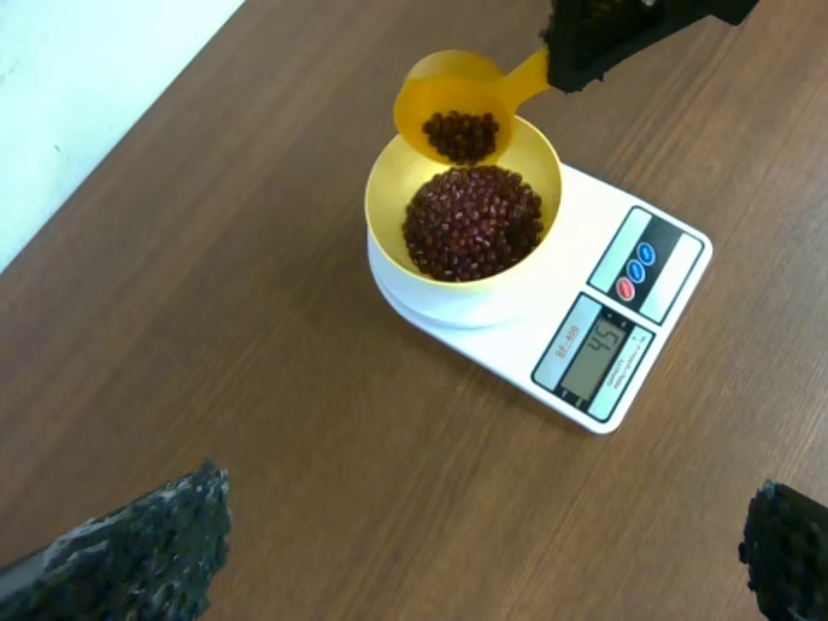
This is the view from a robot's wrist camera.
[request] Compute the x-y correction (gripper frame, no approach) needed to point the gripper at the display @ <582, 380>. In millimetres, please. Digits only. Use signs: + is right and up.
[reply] 54, -122
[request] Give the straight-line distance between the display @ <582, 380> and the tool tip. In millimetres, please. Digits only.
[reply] 264
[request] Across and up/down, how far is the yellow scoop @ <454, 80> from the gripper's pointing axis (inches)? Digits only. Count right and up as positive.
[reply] -0.8, 2.1
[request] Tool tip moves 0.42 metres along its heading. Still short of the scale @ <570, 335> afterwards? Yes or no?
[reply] No.
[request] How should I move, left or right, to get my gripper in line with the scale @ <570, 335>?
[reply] right
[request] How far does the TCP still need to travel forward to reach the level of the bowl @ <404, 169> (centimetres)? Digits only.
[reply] 29.2
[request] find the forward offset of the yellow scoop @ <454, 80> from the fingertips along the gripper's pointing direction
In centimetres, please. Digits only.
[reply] 23.2
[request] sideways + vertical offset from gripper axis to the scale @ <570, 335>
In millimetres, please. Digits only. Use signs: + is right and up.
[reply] 47, -100
